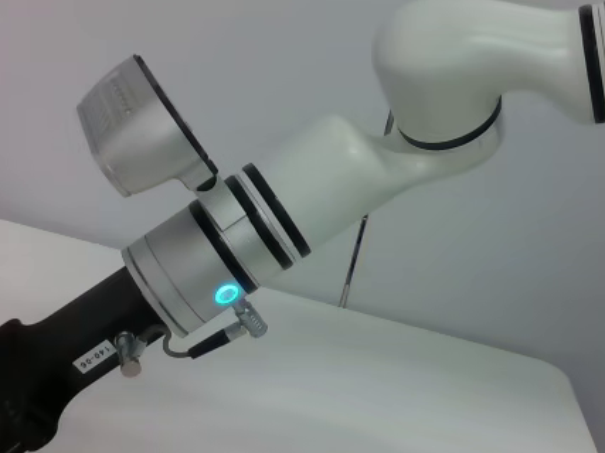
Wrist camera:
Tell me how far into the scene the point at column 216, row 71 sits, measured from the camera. 793mm
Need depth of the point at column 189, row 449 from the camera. 527mm
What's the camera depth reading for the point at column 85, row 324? 417mm
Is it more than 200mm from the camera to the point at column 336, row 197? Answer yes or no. Yes
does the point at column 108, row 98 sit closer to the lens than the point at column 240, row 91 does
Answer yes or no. Yes
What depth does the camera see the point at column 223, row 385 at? 613mm
